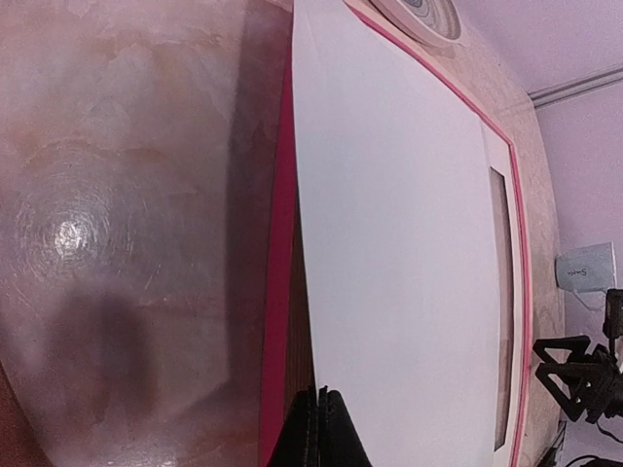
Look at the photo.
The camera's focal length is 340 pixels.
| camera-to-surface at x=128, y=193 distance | 12.4 cm. |
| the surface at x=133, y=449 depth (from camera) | 10.6 cm. |
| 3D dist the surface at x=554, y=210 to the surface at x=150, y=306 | 68.6 cm. |
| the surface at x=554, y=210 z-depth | 55.1 cm. |
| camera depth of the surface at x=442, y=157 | 26.1 cm. |
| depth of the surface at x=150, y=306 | 12.4 cm. |
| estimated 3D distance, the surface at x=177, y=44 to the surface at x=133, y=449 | 18.5 cm. |
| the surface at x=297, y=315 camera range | 15.0 cm. |
